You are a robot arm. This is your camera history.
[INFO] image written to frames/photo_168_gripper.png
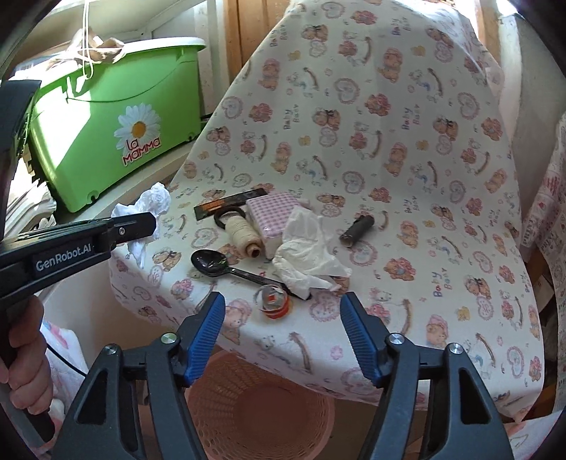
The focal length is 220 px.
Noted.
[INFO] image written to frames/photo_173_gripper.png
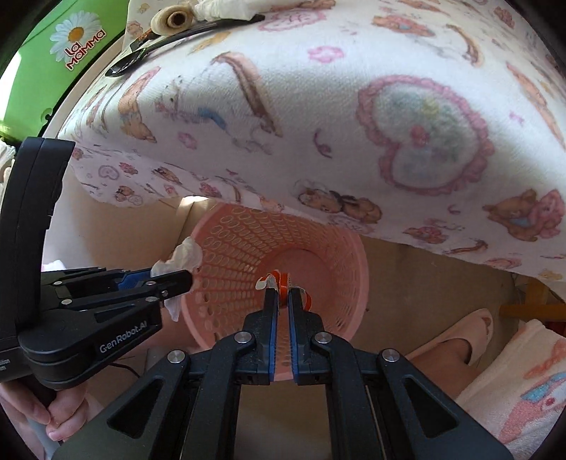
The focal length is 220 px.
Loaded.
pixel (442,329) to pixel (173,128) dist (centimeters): 52.4
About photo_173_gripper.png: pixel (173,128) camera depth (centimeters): 6.7
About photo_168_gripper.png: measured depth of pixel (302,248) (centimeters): 17.9
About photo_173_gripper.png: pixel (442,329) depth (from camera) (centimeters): 34.0
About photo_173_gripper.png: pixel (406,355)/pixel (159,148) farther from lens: pixel (406,355)
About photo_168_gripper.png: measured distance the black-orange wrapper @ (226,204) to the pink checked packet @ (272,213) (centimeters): 8.8
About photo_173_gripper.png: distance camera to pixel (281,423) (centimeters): 36.1
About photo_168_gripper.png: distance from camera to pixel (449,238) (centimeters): 20.9
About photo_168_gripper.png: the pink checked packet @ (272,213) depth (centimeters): 20.9
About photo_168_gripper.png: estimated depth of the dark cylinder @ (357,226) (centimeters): 21.5
